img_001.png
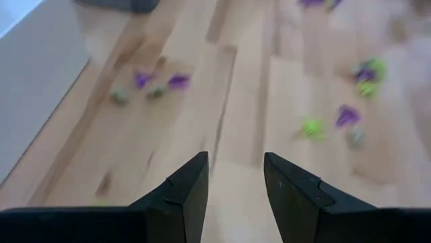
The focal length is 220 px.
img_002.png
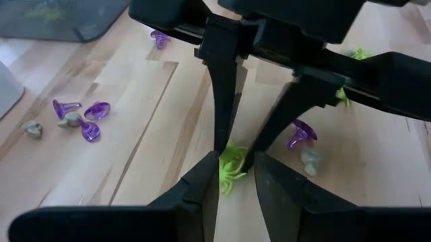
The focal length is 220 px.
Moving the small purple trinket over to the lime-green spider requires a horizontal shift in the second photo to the right.
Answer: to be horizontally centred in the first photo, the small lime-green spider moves left.
